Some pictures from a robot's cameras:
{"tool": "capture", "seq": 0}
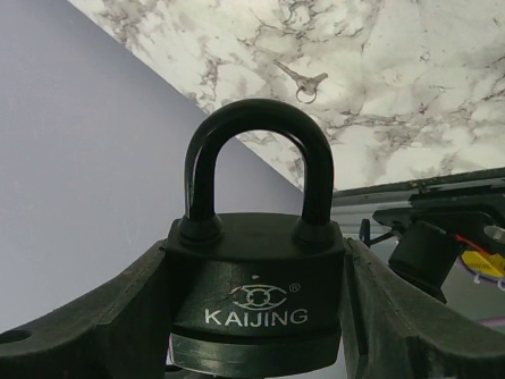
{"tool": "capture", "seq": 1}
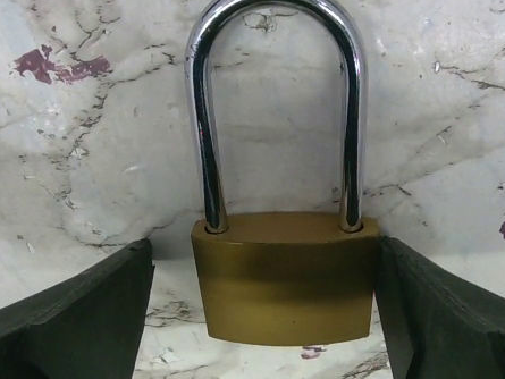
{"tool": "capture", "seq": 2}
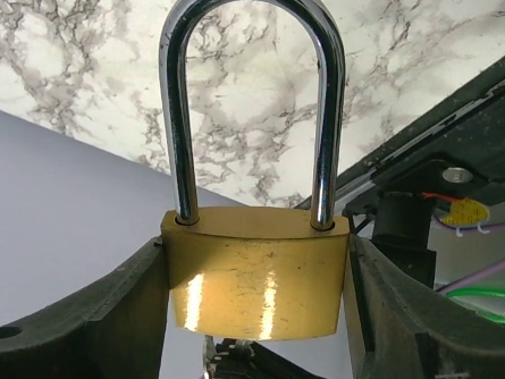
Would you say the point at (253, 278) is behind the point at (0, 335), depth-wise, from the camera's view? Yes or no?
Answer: yes
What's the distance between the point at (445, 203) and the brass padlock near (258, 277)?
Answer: about 434 mm
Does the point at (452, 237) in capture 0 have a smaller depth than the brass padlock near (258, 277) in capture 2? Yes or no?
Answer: no
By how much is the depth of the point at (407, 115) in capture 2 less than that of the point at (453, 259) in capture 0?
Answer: 78 mm
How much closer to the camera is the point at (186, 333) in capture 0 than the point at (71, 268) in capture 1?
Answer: 22 mm
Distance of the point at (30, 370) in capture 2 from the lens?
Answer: about 67 mm
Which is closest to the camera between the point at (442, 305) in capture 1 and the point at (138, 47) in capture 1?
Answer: the point at (442, 305) in capture 1
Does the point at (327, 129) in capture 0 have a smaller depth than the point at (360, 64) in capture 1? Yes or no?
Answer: no
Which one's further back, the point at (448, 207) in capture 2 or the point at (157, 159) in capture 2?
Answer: the point at (157, 159) in capture 2
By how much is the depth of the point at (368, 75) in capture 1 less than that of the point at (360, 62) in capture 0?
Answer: 219 mm
